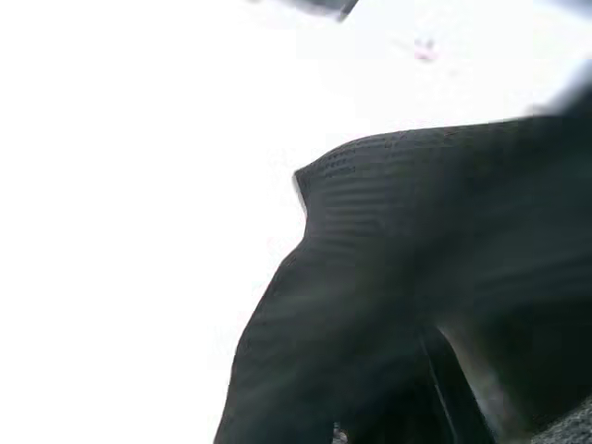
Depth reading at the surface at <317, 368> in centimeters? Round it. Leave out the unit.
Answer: 8
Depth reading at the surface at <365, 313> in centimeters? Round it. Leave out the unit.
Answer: 9
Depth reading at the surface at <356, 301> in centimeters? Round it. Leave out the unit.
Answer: 9
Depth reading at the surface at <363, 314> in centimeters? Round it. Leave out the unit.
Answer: 9
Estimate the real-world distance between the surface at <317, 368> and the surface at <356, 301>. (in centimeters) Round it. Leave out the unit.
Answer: 2
